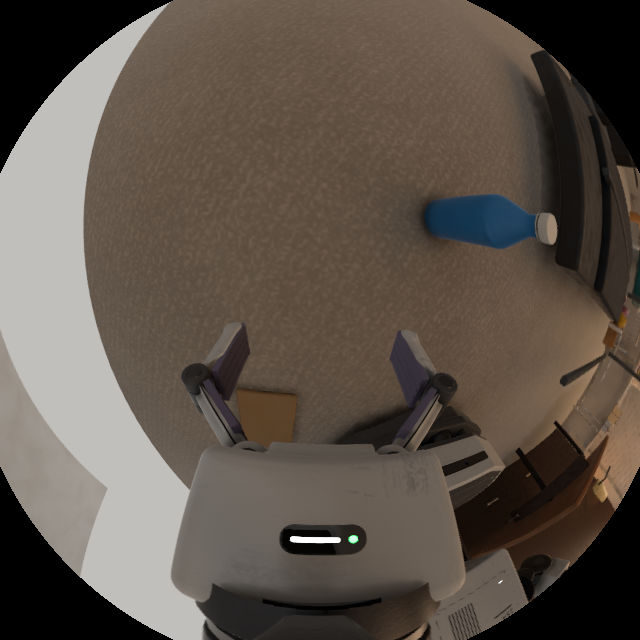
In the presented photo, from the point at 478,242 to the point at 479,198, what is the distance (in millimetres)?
59

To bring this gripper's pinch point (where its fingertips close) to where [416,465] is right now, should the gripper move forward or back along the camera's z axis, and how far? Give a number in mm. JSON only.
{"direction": "back", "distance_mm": 91}

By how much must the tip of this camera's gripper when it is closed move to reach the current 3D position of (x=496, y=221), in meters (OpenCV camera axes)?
(0.196, -0.124, 0.025)

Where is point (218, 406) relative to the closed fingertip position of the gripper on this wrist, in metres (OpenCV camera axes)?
(-0.042, 0.021, -0.062)

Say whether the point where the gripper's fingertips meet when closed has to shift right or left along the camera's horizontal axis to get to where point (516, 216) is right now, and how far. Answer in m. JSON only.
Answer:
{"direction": "right", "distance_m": 0.210}

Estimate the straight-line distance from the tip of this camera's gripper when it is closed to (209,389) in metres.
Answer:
0.075

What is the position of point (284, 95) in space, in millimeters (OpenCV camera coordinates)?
(-57, -358, 198)

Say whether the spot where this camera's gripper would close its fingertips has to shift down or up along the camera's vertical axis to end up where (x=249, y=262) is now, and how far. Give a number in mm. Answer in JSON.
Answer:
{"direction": "up", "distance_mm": 104}

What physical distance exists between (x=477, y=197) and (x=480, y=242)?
0.194 ft

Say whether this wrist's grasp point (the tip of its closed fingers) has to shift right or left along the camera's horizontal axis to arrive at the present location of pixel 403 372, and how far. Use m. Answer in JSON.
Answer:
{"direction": "right", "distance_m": 0.048}

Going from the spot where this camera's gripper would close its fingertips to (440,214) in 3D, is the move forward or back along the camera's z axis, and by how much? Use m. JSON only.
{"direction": "forward", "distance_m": 0.118}

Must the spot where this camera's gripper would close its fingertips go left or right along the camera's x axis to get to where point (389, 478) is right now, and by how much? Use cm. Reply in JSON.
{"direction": "right", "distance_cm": 1.7}

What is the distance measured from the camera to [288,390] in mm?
419

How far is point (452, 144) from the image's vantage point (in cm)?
24.2

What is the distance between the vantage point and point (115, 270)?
0.276 m

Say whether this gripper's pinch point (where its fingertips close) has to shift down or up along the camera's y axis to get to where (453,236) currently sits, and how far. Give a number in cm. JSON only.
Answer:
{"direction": "up", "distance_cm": 13.8}

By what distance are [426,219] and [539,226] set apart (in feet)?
0.659

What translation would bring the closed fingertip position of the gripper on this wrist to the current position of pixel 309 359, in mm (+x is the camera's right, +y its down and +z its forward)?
(-20, 60, 257)

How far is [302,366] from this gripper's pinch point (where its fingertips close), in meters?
0.274

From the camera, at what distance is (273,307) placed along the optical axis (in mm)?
345
